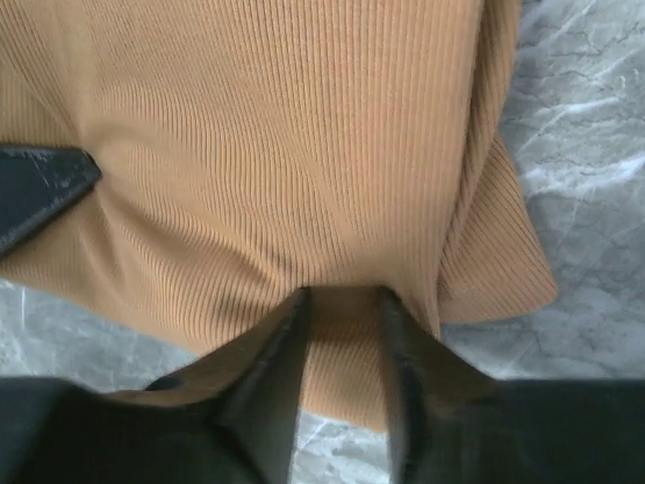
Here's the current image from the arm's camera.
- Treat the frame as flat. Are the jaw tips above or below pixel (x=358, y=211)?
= below
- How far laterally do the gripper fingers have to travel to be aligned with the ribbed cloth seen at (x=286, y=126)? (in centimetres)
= left: 1.6
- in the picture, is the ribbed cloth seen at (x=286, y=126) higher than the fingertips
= yes
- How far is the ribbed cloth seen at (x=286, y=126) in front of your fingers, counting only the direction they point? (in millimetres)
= 27
